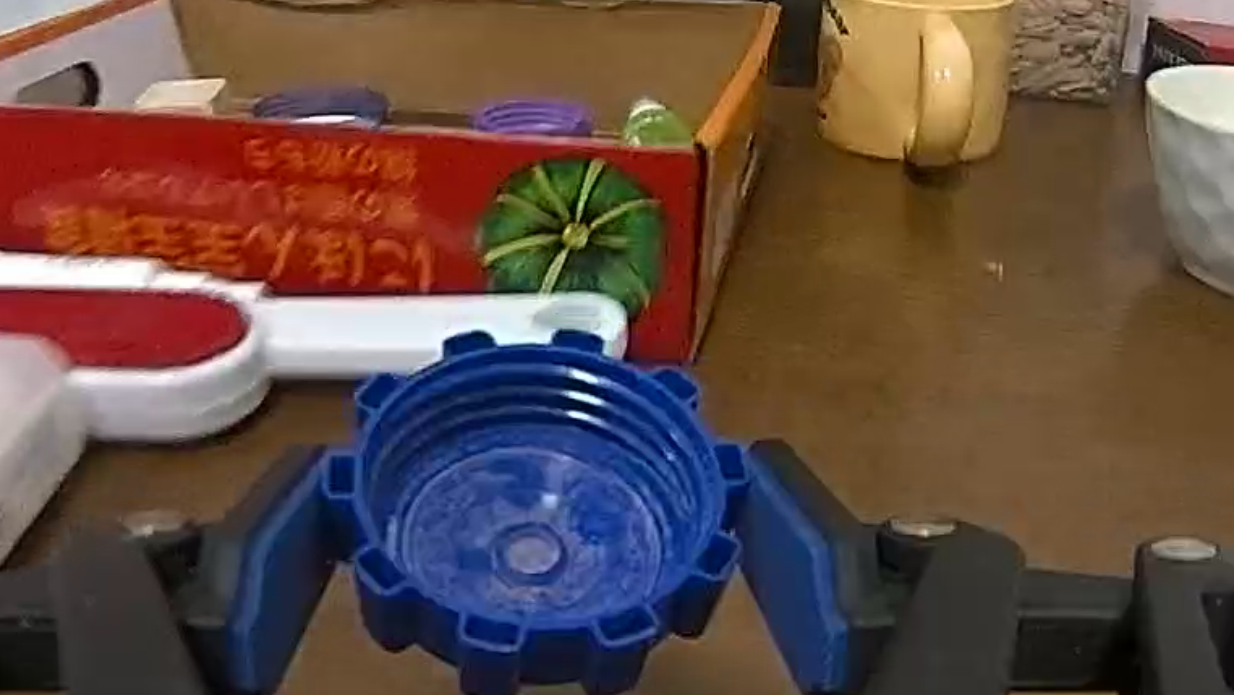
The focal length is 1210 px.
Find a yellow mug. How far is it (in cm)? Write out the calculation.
Pixel: (919, 65)
Endpoints: (819, 62), (1010, 76)
Apparent span = sqrt((1010 - 819)^2 + (76 - 62)^2) = 192 px
True span: about 9.1 cm
Distance from the camera = focal length * true span / apparent span = 1210 * 9.1 / 192 = 57.3 cm
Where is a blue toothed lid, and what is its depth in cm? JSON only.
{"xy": [538, 527], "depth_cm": 13.6}
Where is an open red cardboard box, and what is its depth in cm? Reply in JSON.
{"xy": [214, 219], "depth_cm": 39.1}
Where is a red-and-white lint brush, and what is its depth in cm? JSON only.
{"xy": [149, 332], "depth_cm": 32.9}
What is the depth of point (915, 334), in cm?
37.9
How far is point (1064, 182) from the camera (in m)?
0.512
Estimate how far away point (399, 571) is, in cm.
12.0
